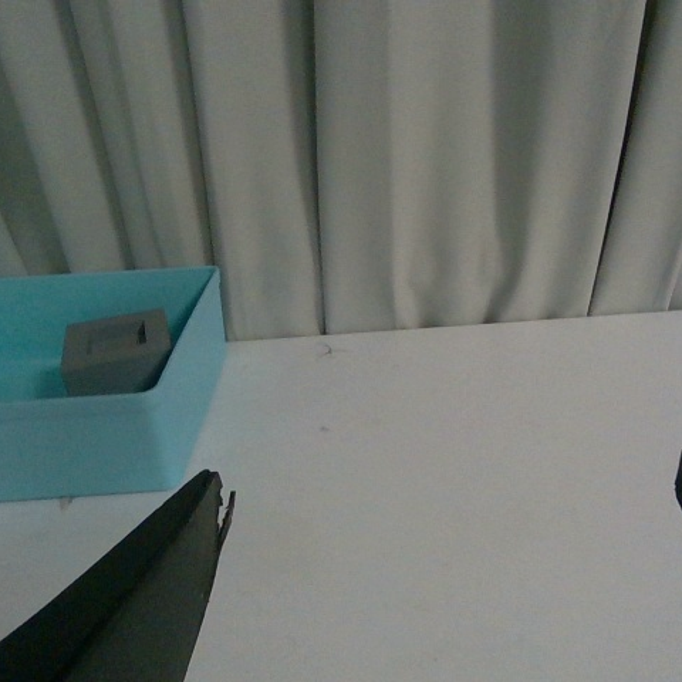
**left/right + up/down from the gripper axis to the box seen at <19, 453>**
28.2 cm to the left, 21.1 cm down

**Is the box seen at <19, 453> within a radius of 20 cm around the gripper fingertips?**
nope

